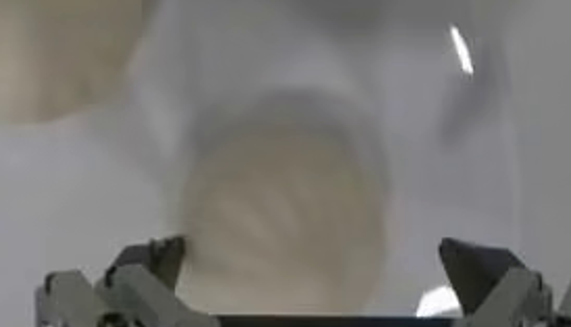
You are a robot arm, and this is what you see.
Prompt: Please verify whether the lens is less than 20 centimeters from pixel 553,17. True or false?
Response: False

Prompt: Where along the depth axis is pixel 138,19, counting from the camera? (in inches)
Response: 9.3 inches

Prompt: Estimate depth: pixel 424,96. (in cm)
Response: 27.5 centimeters

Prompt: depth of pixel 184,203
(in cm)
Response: 25.7 centimeters

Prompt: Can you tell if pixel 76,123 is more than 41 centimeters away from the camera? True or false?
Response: False

